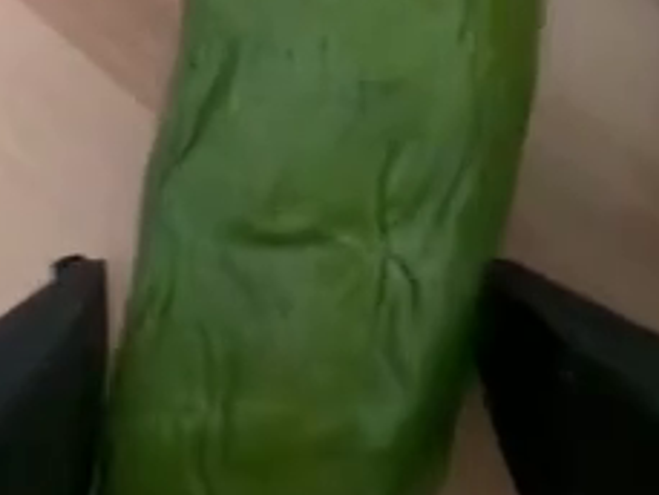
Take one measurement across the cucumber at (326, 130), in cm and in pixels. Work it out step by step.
Real span ≈ 3.5 cm
Edge pixels: (169, 101), (517, 165)
Apparent span = √((517 − 169)² + (165 − 101)²) = 354 px
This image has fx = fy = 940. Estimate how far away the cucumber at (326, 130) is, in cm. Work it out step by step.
Distance = focal length × real span ÷ apparent span = 940 × 3.5 ÷ 354 = 9.3 cm
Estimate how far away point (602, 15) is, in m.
0.115
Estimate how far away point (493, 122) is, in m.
0.089
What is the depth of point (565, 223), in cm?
11.1
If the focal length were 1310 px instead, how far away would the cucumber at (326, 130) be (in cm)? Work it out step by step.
Distance = focal length × real span ÷ apparent span = 1310 × 3.5 ÷ 354 = 13.0 cm
